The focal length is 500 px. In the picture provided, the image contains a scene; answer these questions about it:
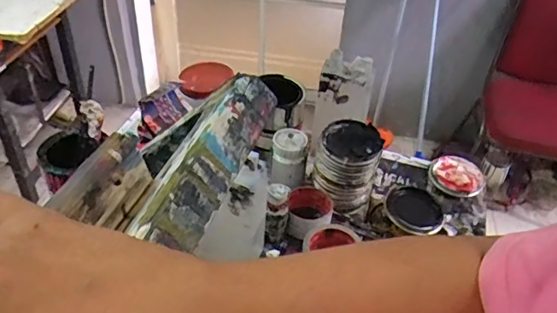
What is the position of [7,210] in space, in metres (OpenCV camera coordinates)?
(-0.124, 0.025, 0.231)

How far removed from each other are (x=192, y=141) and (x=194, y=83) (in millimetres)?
587

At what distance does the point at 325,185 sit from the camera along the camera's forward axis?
33.52 inches

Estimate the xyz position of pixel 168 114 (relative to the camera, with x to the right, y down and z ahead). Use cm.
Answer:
(-18.3, -7.0, 84.1)

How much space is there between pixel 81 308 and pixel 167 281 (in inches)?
1.42

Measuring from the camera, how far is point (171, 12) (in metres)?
2.463

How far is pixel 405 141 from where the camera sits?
240.5cm

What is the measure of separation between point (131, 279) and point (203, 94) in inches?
27.51

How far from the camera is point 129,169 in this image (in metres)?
0.302

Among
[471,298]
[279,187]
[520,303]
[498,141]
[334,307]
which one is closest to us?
[334,307]

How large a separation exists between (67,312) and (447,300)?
21.7 cm

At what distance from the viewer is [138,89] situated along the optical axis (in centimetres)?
256.7

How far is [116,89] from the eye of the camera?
255.1 centimetres

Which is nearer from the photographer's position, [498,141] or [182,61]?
[498,141]

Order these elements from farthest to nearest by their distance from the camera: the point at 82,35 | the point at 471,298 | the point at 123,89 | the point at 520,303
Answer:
the point at 123,89, the point at 82,35, the point at 471,298, the point at 520,303

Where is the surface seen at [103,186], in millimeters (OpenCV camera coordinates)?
(-98, 17, 282)

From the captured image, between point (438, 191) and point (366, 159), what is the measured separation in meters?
0.231

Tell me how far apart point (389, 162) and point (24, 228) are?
2.771 ft

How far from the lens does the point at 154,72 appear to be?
260.4 centimetres

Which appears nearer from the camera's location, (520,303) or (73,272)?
(73,272)

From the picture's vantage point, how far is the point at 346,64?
2.941 feet

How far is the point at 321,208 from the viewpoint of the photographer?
88.0 cm

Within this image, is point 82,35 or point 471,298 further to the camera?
point 82,35
